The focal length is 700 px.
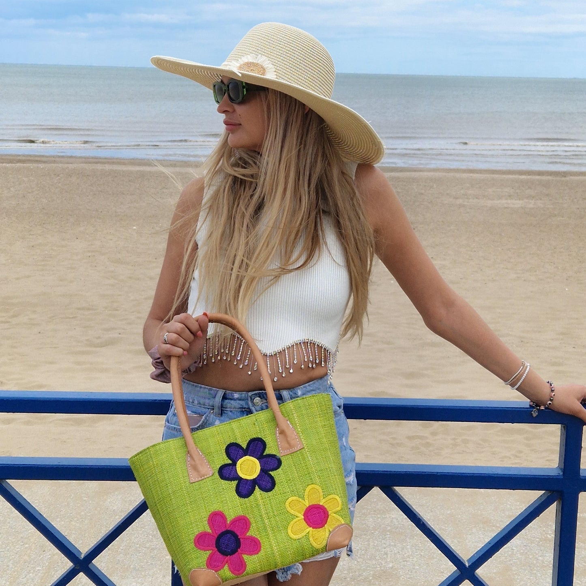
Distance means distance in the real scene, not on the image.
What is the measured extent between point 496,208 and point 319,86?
496 inches

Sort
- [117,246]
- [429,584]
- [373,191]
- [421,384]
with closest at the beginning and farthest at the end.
[373,191] < [429,584] < [421,384] < [117,246]

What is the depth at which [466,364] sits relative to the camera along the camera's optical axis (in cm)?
638

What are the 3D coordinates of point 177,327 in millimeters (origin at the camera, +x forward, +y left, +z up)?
(1417, 232, -70)

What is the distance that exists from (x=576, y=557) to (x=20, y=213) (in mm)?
10982

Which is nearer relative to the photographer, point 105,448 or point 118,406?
point 118,406

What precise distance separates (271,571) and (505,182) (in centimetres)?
1691

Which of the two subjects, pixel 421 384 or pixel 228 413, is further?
pixel 421 384

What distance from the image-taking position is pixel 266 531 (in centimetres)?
136

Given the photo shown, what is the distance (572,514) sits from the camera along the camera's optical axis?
1789mm

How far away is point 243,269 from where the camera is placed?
1577 millimetres

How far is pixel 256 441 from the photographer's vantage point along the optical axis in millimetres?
1381

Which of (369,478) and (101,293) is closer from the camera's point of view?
(369,478)

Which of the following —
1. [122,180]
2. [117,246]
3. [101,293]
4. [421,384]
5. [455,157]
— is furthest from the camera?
[455,157]

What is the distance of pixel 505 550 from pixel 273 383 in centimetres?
211

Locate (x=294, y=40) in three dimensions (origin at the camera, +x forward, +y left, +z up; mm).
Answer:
(1678, -4, 602)

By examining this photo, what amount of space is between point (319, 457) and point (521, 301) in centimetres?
726

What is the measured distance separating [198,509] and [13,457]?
2.27 ft

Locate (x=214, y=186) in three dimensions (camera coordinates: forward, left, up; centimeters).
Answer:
(168, 19, 25)

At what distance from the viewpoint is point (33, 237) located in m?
10.5

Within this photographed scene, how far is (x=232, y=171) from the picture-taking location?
5.39ft

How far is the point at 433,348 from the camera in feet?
22.1

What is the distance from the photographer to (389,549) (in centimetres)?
314
